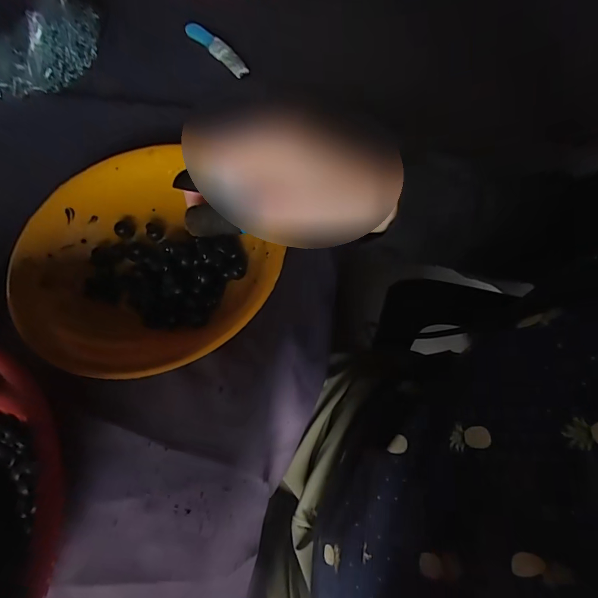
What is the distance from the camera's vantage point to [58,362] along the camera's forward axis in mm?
320

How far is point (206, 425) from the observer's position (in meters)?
0.337

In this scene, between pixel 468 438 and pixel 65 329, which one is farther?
pixel 65 329

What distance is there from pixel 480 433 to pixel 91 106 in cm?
59.9

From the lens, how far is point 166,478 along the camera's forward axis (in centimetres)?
31.4

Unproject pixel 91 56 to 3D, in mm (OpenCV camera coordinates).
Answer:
(-290, -339, 584)

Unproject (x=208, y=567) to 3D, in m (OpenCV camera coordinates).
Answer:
(-0.062, 0.185, 0.289)

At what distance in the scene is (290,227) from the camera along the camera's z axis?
0.813ft

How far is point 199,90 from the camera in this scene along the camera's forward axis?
0.589 meters

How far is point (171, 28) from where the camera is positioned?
0.612 m

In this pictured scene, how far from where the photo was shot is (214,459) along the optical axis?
0.320 metres

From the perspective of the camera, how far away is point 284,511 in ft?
1.378

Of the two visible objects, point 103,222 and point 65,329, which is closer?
point 65,329

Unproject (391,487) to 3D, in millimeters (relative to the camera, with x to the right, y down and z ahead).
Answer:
(62, 126, 279)

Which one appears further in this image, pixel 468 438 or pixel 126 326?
pixel 126 326

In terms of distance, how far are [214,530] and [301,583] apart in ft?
0.390

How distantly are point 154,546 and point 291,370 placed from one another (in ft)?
0.565

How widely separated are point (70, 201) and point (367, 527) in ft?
1.288

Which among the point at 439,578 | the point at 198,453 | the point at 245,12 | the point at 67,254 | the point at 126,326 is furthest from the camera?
the point at 245,12

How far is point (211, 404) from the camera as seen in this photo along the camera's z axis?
1.132 feet

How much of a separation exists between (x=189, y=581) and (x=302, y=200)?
26.2cm

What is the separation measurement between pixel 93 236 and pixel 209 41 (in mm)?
354

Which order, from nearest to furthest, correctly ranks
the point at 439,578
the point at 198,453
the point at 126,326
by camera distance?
the point at 439,578
the point at 198,453
the point at 126,326
